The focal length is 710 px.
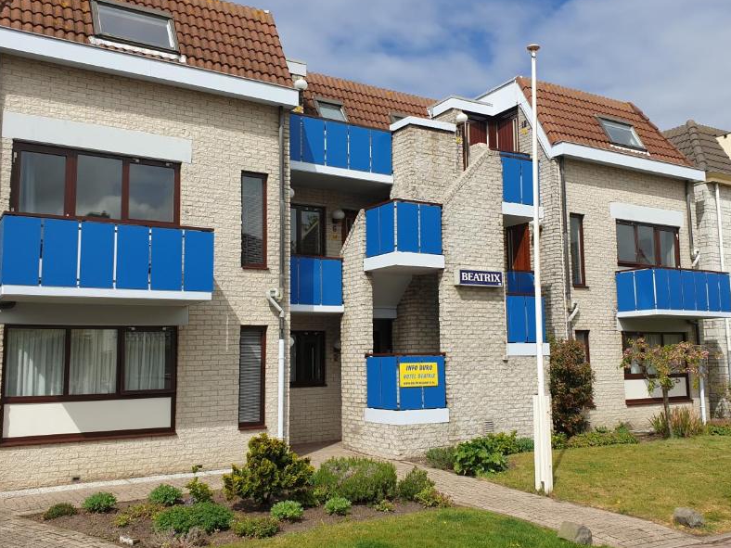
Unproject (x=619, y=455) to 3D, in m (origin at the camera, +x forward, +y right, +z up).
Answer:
(15.63, 5.56, -3.98)

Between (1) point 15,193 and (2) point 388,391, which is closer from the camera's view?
(1) point 15,193

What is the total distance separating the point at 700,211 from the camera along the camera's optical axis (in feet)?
76.8

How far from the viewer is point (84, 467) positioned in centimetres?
1274

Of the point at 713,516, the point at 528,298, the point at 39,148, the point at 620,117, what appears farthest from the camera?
the point at 620,117

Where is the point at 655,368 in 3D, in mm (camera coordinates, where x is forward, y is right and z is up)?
(19291, 7844, -2559)

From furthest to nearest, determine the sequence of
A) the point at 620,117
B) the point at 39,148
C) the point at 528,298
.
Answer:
the point at 620,117 > the point at 528,298 > the point at 39,148

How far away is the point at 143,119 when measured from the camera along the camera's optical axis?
45.8 ft

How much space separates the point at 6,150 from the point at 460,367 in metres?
10.3

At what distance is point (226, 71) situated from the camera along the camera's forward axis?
14928 millimetres

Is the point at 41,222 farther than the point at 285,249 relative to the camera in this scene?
No

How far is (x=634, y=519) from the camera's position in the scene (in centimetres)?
1078

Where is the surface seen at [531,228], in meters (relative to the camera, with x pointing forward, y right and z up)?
(19.84, 4.61, 1.27)

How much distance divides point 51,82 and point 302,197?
6.83 meters

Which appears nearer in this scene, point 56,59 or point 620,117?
point 56,59

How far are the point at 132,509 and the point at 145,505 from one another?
208 mm

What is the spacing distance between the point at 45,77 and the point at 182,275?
4.42m

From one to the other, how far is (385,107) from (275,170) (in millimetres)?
7068

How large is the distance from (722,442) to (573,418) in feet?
11.9

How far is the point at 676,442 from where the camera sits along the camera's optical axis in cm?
1757

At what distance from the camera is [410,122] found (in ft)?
59.6

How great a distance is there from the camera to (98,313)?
43.2 ft

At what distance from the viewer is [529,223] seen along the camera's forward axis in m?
19.9
